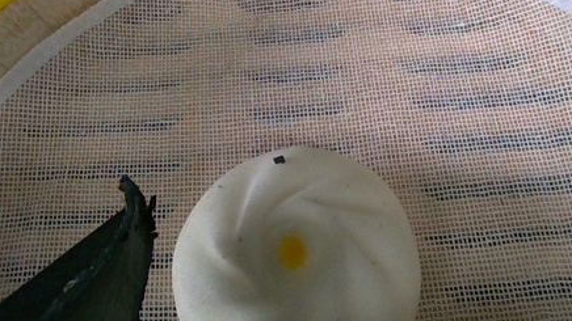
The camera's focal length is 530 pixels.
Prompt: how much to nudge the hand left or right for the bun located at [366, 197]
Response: Right 2 millimeters

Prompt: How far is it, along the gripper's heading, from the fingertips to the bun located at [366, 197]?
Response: 13 millimeters

